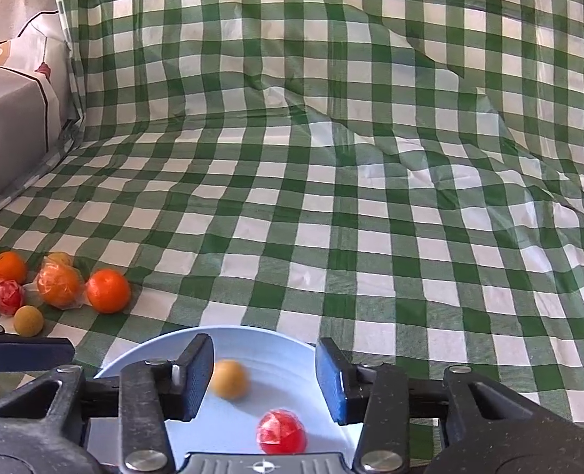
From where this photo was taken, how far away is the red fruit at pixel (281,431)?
Somewhere near 8.2 in.
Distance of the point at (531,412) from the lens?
The point at (531,412) sits about 2.6 in away.
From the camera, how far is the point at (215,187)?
Roughly 18.0 in.
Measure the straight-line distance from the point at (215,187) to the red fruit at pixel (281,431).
My estimate is 12.3 in.
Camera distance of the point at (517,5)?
About 17.7 in.
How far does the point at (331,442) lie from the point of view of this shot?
The depth is 8.8 in.
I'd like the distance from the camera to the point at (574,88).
18.6 in or so.
